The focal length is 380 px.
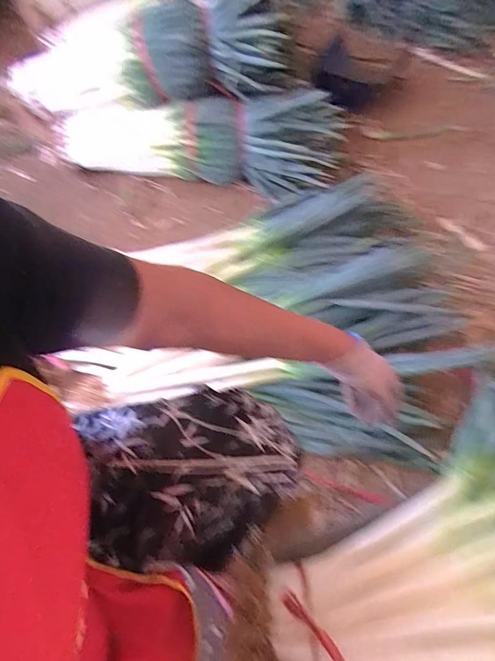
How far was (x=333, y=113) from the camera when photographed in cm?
115.8

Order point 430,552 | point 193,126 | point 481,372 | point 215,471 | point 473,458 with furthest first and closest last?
point 193,126 > point 481,372 > point 473,458 > point 430,552 > point 215,471

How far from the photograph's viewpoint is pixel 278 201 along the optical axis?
128.5 centimetres

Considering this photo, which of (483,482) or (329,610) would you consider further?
(483,482)

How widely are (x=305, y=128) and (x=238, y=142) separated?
0.209 meters

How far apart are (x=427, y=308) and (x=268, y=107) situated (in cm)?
76.0

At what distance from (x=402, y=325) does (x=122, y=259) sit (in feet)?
2.283

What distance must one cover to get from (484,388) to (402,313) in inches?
8.68

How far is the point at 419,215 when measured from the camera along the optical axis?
1.217 m

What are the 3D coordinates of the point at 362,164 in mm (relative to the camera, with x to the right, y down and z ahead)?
(421, -608, 1403)

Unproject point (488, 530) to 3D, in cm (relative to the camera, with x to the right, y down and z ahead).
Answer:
(33.4, 27.7, 53.2)

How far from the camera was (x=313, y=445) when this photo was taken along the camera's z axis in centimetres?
78.0

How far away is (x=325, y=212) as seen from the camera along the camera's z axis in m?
1.086

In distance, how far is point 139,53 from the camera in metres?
1.130

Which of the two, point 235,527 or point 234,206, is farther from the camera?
point 234,206

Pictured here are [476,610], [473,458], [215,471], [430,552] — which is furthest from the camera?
[473,458]

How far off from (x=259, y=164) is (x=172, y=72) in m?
0.398

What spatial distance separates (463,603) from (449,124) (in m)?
1.736

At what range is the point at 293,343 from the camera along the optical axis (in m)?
0.459

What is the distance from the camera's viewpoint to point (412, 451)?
0.776 m

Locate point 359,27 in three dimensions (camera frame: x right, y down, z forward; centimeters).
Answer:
(62.1, -167.9, 212.8)

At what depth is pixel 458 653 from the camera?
1.511 ft

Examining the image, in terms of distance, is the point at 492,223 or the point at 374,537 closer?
the point at 374,537
